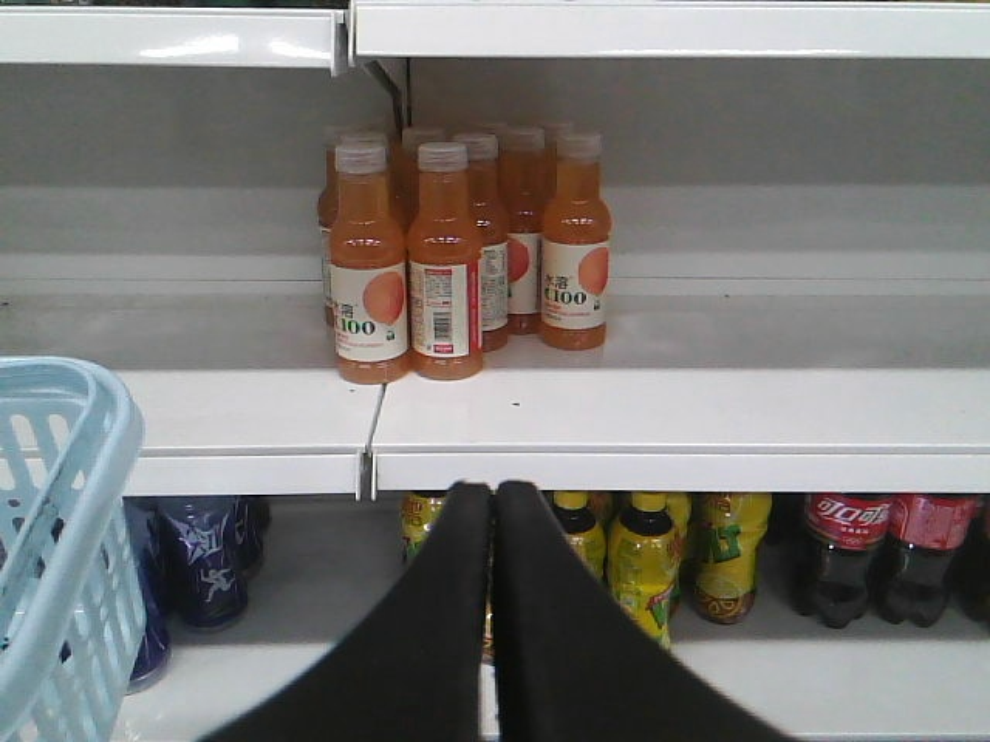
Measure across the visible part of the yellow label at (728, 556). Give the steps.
Real size ≈ 6.0 cm
Endpoints: (695, 553), (755, 559)
Apparent size = √((755 - 695)² + (559 - 553)²) = 60 px
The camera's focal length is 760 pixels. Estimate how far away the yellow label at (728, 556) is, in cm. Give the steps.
Depth = focal length · real size / apparent size = 760 · 6.0 / 60 = 76.0 cm
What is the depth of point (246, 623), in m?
0.819
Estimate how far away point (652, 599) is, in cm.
70.2
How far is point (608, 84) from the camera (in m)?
0.806
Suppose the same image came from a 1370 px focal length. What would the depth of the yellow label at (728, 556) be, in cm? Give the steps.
Depth = focal length · real size / apparent size = 1370 · 6.0 / 60 = 137.0 cm
